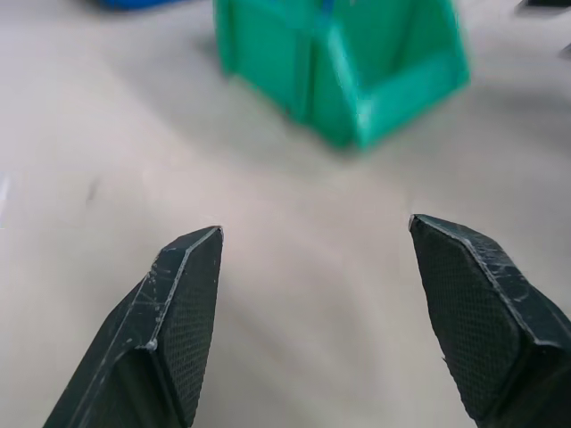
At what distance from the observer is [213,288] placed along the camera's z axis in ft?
0.297

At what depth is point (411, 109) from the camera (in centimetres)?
21.7

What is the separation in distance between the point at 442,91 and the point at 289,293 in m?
0.178

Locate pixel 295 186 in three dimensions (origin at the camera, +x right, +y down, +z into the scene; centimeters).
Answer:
(0.5, -1.5, 19.4)

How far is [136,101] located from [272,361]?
20.3cm

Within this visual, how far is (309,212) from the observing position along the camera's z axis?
180 millimetres

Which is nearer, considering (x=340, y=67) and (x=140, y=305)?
(x=140, y=305)

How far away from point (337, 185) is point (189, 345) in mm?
142

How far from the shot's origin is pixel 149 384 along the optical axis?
0.197 ft

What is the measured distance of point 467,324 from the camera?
71mm

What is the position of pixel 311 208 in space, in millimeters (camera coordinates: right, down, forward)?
(13, -3, 183)

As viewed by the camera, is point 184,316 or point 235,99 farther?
point 235,99

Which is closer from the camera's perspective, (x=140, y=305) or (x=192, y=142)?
(x=140, y=305)

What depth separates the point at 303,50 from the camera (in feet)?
0.666

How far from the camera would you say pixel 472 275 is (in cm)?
6.9

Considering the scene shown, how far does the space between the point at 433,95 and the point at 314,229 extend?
13.0cm

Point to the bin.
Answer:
[356, 62]

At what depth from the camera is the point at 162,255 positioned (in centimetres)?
7.5
